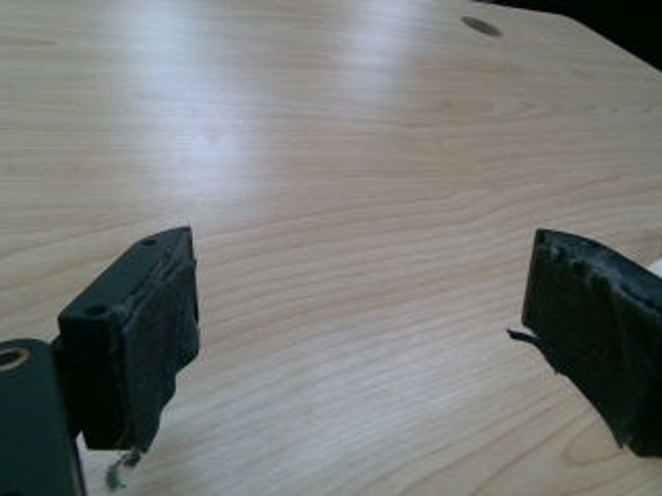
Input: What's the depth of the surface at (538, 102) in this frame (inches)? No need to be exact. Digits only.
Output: 15
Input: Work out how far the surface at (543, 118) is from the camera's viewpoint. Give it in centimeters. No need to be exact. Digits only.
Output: 36
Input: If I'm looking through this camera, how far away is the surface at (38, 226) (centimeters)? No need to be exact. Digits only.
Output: 16
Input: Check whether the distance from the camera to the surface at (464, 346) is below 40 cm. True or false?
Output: true
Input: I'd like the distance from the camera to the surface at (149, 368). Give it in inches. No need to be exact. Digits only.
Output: 3
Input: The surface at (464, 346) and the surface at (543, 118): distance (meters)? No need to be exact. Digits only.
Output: 0.26
